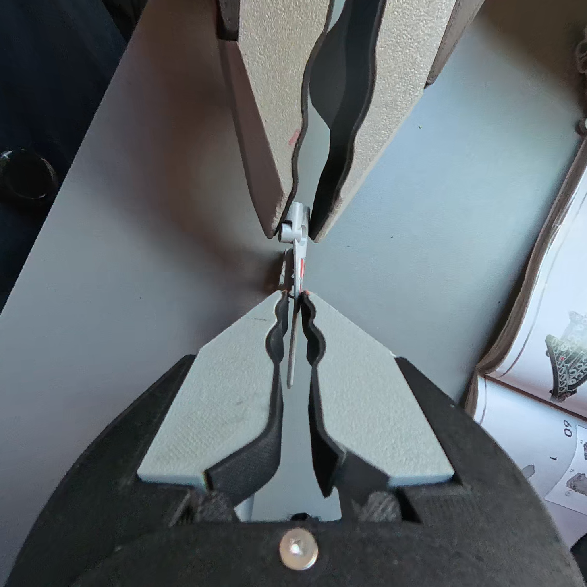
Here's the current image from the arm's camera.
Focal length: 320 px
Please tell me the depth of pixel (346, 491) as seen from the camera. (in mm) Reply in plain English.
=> About 68 mm from the camera.
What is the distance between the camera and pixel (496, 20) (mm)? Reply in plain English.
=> About 188 mm.
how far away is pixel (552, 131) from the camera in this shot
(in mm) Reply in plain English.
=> It's about 195 mm away.
